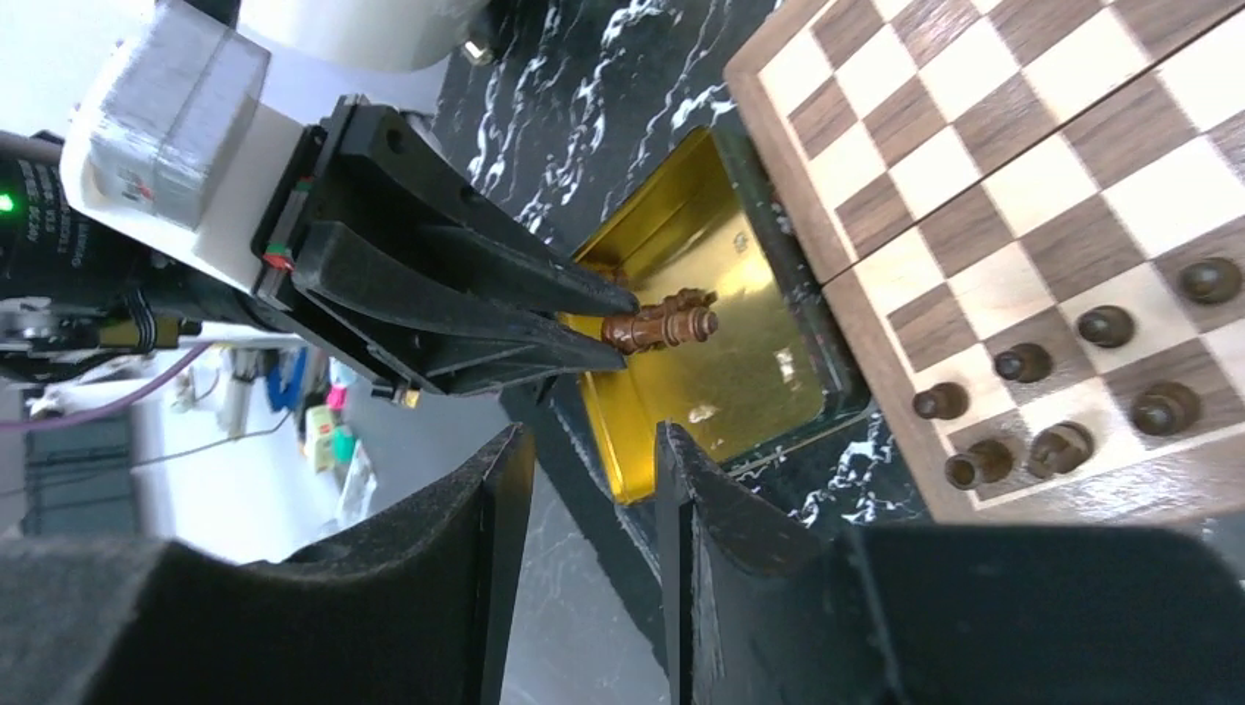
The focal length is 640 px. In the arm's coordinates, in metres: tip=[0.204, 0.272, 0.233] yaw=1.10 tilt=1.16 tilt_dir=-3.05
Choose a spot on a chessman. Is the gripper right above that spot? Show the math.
Chessman: pixel (1164, 410)
Spot straight below the gripper: (916, 403)
Error right in the picture ≈ 0.076 m
Error up in the picture ≈ 0.001 m
Picture right, in the arm's axes = (cos(yaw), sin(yaw)) = (cos(1.10), sin(1.10)) = (0.454, 0.891)
Picture up, in the arm's axes = (-sin(yaw), cos(yaw)) = (-0.891, 0.454)
Move = error right × picture right + error up × picture up = 0.076 × (0.454, 0.891) + 0.001 × (-0.891, 0.454) = (0.034, 0.068) m
New position = tip + move = (0.204, 0.272) + (0.034, 0.068) = (0.238, 0.340) m
Length of the move = √(0.034² + 0.068²) = 0.076 m
Lined up (within 0.02 m)? 0.076 ≥ 0.02, so no
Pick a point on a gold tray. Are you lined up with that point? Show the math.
Gold tray: pixel (733, 385)
Spot straight below the gripper: (916, 403)
Error right in the picture ≈ -0.135 m
Error up in the picture ≈ 0.004 m
Picture right, in the arm's axes = (cos(yaw), sin(yaw)) = (cos(1.10), sin(1.10)) = (0.454, 0.891)
Picture up, in the arm's axes = (-sin(yaw), cos(yaw)) = (-0.891, 0.454)
Move = error right × picture right + error up × picture up = -0.135 × (0.454, 0.891) + 0.004 × (-0.891, 0.454) = (-0.065, -0.118) m
New position = tip + move = (0.204, 0.272) + (-0.065, -0.118) = (0.139, 0.154) m
Length of the move = √((-0.065)² + (-0.118)²) = 0.135 m
Lined up (within 0.02 m)? 0.135 ≥ 0.02, so no
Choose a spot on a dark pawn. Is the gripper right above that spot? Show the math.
Dark pawn: pixel (1104, 323)
Spot straight below the gripper: (916, 403)
Error right in the picture ≈ 0.059 m
Error up in the picture ≈ 0.030 m
Picture right, in the arm's axes = (cos(yaw), sin(yaw)) = (cos(1.10), sin(1.10)) = (0.454, 0.891)
Picture up, in the arm's axes = (-sin(yaw), cos(yaw)) = (-0.891, 0.454)
Move = error right × picture right + error up × picture up = 0.059 × (0.454, 0.891) + 0.030 × (-0.891, 0.454) = (0.000, 0.066) m
New position = tip + move = (0.204, 0.272) + (0.000, 0.066) = (0.204, 0.338) m
Length of the move = √(0.000² + 0.066²) = 0.066 m
Lined up (within 0.02 m)? 0.066 ≥ 0.02, so no
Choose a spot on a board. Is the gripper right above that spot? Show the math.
Board: pixel (1056, 231)
Spot straight below the gripper: (916, 403)
Error right in the picture ≈ 0.042 m
Error up in the picture ≈ 0.066 m
Picture right, in the arm's axes = (cos(yaw), sin(yaw)) = (cos(1.10), sin(1.10)) = (0.454, 0.891)
Picture up, in the arm's axes = (-sin(yaw), cos(yaw)) = (-0.891, 0.454)
Move = error right × picture right + error up × picture up = 0.042 × (0.454, 0.891) + 0.066 × (-0.891, 0.454) = (-0.040, 0.067) m
New position = tip + move = (0.204, 0.272) + (-0.040, 0.067) = (0.164, 0.339) m
Length of the move = √((-0.040)² + 0.067²) = 0.078 m
Lined up (within 0.02 m)? 0.078 ≥ 0.02, so no
